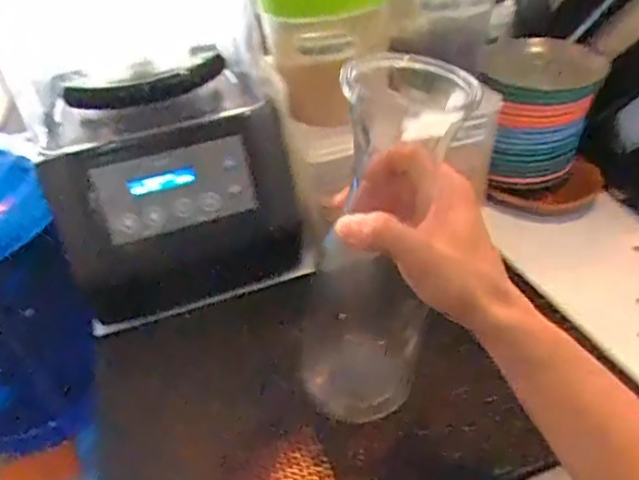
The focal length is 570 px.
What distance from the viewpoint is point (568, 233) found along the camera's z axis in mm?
715

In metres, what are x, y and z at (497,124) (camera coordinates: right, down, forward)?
(0.206, -0.135, 0.658)

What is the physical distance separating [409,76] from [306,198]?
0.292 m

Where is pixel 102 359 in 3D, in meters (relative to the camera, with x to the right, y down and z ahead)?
(-0.253, 0.139, 0.660)

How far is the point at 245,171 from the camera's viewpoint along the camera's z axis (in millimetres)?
594

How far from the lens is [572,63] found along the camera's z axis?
2.258ft

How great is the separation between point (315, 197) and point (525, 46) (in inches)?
13.34

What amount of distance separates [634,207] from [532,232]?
11.9 centimetres

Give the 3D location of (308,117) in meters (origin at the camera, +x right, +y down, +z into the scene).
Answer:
(-0.012, -0.139, 0.644)

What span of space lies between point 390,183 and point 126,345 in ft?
1.309

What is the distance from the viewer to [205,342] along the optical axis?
0.633 m

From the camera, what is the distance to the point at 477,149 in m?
0.686

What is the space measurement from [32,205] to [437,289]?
50.5cm

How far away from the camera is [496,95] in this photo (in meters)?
0.646

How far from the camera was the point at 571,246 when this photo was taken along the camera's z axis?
0.726m

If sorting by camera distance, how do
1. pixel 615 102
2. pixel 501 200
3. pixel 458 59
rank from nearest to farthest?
pixel 615 102 < pixel 501 200 < pixel 458 59

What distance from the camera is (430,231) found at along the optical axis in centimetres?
34.5

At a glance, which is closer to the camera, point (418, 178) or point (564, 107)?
point (418, 178)

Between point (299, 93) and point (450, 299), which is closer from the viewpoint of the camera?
point (450, 299)

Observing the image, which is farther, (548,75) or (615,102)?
(548,75)

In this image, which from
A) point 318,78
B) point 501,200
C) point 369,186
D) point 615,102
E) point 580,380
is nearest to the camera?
point 580,380

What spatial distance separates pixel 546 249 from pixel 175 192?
0.472m

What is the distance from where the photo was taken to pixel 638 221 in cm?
68.2
